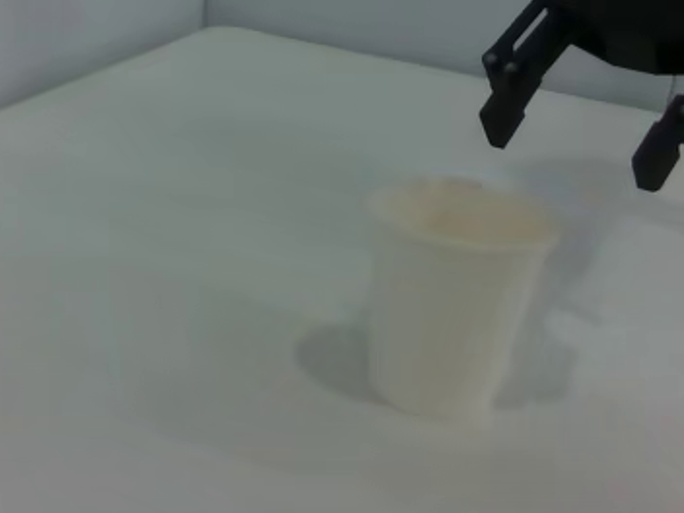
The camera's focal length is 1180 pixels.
Of point <47, 68> and the cup near <451, 300>, is the latter farther from the camera? Return JSON. Answer: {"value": false}
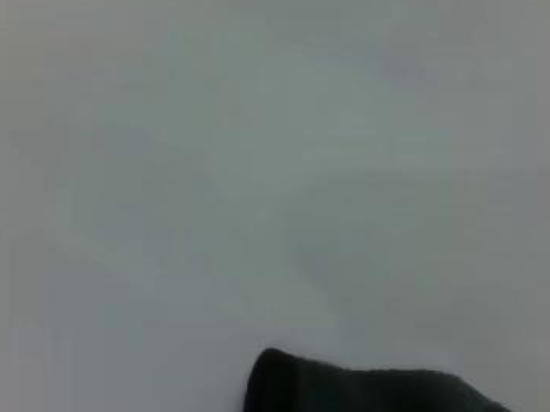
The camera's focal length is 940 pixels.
Of point <447, 22> and point <482, 216>, is the latter farther from the camera? Return JSON. Answer: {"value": false}
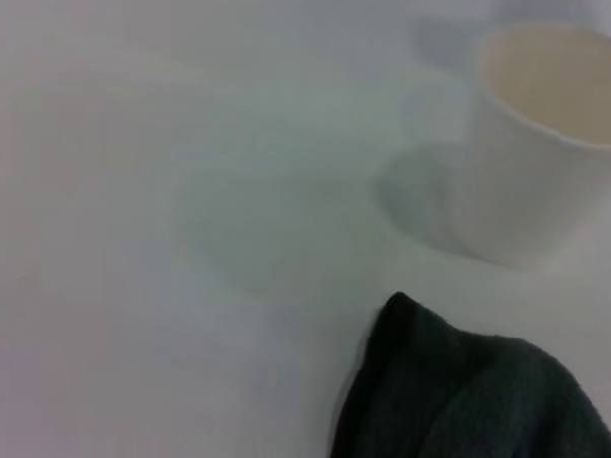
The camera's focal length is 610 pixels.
Of point <439, 49> and point <36, 142>, is the latter farther from the camera? Return JSON. Answer: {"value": false}
